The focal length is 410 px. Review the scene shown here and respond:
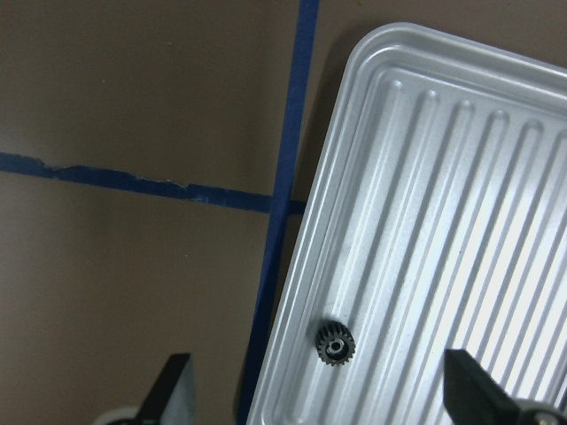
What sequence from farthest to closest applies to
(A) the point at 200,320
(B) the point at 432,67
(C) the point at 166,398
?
(A) the point at 200,320, (B) the point at 432,67, (C) the point at 166,398

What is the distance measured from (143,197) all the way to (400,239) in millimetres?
146

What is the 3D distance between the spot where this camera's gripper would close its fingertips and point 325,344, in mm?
69

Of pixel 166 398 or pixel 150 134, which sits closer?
pixel 166 398

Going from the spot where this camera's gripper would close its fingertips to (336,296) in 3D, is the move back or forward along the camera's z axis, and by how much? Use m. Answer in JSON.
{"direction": "forward", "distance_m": 0.079}

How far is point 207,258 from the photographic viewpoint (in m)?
0.234

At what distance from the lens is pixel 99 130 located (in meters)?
0.222

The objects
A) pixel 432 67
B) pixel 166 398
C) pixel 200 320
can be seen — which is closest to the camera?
pixel 166 398

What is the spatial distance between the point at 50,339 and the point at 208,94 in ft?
0.555

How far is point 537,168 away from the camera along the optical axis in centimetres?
23.0

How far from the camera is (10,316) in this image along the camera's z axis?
0.237m

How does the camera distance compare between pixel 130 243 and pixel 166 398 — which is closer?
pixel 166 398

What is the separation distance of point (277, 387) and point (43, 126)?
0.648 feet

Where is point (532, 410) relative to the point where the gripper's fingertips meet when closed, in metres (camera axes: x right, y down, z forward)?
(0.051, -0.007, -0.057)

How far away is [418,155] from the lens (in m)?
0.228

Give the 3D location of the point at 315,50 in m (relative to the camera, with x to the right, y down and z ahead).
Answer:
(0.016, -0.086, 0.218)

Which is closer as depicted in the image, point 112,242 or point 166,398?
point 166,398

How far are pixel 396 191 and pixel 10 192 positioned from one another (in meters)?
0.214

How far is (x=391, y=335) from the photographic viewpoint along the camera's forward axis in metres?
0.243

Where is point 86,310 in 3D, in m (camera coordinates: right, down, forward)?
(-0.115, 0.057, 0.238)

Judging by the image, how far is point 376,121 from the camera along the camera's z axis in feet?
0.736

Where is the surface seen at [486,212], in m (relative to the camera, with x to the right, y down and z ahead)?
(0.114, 0.000, 0.234)

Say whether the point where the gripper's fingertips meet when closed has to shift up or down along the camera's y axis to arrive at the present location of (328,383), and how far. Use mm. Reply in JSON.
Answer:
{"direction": "down", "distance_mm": 45}

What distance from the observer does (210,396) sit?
24.7 cm

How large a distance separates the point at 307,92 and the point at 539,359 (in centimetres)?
21.0

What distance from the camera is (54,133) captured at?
22.2 centimetres

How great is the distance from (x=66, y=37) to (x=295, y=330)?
0.203 m
